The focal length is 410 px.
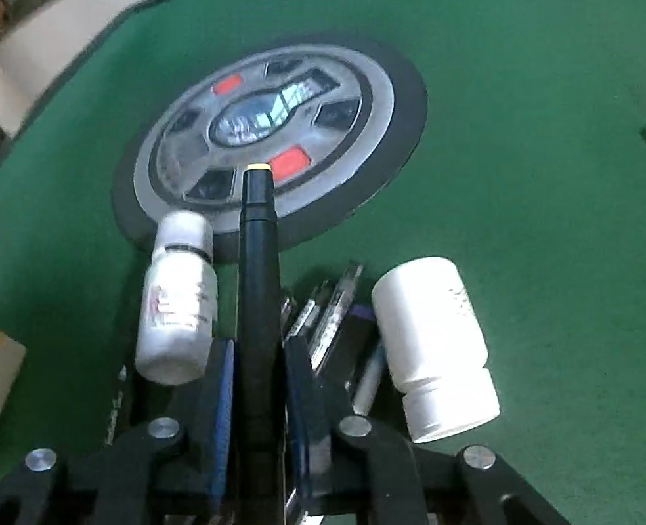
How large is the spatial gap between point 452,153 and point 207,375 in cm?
16.6

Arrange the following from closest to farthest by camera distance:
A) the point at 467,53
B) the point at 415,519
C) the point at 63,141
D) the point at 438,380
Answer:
the point at 415,519 < the point at 438,380 < the point at 467,53 < the point at 63,141

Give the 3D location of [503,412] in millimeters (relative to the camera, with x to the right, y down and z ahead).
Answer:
(67, 54, 130)

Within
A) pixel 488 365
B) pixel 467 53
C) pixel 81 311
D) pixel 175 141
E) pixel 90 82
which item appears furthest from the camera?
pixel 90 82

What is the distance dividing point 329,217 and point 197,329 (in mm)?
86

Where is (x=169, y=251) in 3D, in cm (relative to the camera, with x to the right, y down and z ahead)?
(-6.9, -0.5, 17.2)

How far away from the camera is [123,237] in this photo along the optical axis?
0.233m

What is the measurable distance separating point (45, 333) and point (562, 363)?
0.274 metres

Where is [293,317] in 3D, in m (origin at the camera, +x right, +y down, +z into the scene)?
(-0.012, 0.023, 0.169)

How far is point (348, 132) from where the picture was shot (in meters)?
0.227

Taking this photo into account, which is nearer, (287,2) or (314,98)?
(314,98)

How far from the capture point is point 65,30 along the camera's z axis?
1.212 metres

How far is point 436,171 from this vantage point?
0.644 ft

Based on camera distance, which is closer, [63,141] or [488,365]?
[488,365]

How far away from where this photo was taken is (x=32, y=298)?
0.227m

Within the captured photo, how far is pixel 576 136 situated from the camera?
18.3cm

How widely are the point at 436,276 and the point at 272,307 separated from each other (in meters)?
0.055

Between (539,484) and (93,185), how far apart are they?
13.38 inches

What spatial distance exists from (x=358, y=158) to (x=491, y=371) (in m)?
0.130

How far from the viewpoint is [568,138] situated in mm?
184

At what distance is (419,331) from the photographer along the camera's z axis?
0.123 m

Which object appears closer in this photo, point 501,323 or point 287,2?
point 501,323

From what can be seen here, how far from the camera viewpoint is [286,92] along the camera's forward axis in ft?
0.878
